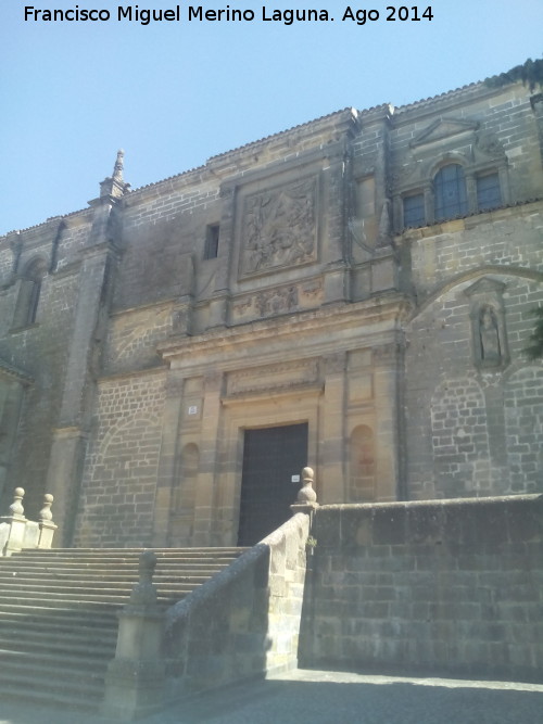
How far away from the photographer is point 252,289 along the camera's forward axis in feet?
52.5

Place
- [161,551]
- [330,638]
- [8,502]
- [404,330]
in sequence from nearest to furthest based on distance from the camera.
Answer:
[330,638] < [161,551] < [404,330] < [8,502]

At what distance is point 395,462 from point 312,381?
8.97ft

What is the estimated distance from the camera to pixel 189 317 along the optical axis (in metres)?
16.7

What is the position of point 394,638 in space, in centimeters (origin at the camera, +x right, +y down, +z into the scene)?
(166, 373, 895)

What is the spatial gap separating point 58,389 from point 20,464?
7.46 feet

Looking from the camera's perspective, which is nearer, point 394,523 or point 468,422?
point 394,523

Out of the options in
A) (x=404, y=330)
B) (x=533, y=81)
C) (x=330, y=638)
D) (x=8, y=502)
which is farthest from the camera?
(x=8, y=502)

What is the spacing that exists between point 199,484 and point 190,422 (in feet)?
5.19

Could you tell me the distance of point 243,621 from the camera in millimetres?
8250

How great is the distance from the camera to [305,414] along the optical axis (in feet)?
46.3

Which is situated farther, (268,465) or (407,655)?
(268,465)

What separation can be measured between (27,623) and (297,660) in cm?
374

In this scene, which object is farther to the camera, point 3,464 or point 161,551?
point 3,464

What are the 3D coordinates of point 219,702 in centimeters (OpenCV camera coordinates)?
(-55, 365, 712)

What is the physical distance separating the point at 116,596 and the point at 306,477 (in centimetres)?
340

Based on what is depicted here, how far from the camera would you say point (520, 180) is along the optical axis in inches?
546

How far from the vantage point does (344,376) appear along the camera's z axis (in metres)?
13.8

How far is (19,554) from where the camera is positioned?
1293cm

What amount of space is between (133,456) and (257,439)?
11.0 ft

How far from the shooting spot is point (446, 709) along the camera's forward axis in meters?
6.57

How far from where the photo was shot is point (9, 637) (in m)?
8.82

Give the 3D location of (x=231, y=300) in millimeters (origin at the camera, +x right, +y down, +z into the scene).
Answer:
(-969, -1513, 16250)
